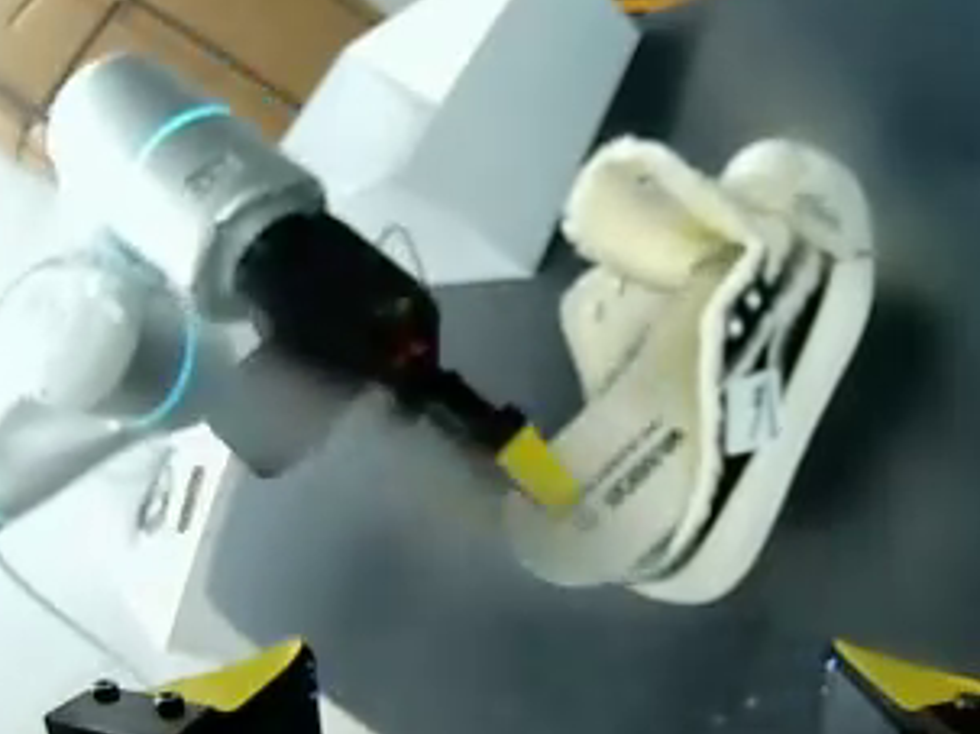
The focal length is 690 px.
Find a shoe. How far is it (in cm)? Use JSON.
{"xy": [706, 379], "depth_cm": 27.0}
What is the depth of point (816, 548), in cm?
30.4
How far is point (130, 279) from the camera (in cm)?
31.0
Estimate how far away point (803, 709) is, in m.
0.274
